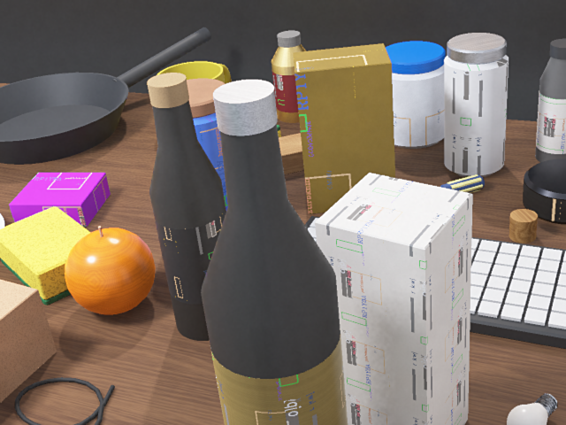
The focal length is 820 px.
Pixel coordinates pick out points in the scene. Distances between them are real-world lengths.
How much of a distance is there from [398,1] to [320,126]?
43.7 centimetres

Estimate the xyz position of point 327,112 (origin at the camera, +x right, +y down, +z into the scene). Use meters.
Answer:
(0.045, -0.101, 0.828)

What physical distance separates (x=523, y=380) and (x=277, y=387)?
271 mm

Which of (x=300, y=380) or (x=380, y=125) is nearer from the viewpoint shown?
(x=300, y=380)

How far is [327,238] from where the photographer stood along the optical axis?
0.499 m

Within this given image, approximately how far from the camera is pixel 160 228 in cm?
67.1

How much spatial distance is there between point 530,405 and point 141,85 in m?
1.035

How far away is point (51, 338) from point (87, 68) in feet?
2.832

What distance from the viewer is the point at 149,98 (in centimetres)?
123.3

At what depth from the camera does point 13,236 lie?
0.831m

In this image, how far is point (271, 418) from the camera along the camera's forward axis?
45.6 centimetres

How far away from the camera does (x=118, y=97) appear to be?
1.176 m

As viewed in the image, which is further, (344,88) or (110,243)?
(344,88)

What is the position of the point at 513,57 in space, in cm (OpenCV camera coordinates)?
(32.9, -22.0, 116.6)

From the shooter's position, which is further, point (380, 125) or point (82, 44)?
point (82, 44)

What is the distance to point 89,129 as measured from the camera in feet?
3.490

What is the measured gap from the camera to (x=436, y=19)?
1.181m
